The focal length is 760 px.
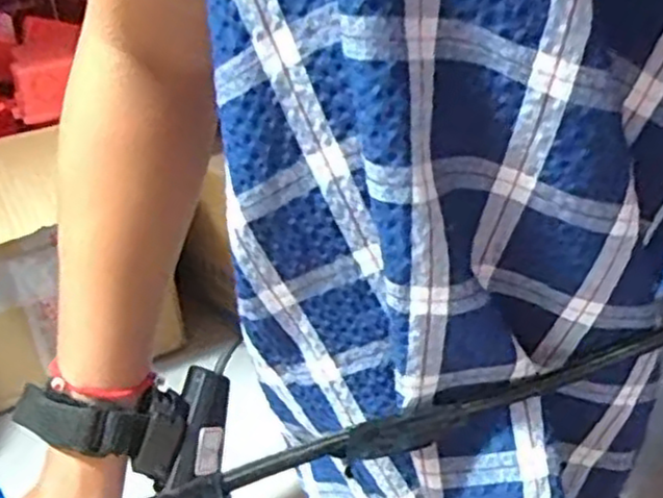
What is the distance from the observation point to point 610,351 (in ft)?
0.71

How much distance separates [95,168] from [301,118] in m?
0.17

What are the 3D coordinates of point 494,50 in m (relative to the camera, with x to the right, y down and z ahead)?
(0.035, -0.042, 0.169)

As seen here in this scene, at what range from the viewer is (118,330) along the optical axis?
0.36 metres

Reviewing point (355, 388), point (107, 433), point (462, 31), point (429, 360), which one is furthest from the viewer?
point (107, 433)

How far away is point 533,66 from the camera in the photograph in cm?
16.7

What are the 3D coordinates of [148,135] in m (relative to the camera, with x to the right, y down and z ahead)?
(-0.080, -0.048, 0.336)

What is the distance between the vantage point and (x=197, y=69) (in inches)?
13.48

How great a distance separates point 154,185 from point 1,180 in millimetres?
268

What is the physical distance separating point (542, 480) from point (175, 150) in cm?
21.9

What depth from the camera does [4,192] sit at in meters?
0.55

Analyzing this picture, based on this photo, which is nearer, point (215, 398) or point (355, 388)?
point (355, 388)

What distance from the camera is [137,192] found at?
0.34 metres

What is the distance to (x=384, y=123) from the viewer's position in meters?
0.17

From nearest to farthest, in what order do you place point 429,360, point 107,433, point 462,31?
point 462,31, point 429,360, point 107,433

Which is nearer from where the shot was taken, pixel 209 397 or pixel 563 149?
pixel 563 149

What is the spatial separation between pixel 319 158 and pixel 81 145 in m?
0.17

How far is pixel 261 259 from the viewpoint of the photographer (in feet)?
0.70

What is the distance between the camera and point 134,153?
13.21 inches

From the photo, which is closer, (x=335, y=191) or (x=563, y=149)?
(x=563, y=149)

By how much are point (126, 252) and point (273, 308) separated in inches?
5.89

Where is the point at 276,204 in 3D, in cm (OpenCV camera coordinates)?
(-1.5, -1.1, 20.4)

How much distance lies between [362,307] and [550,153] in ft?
0.23
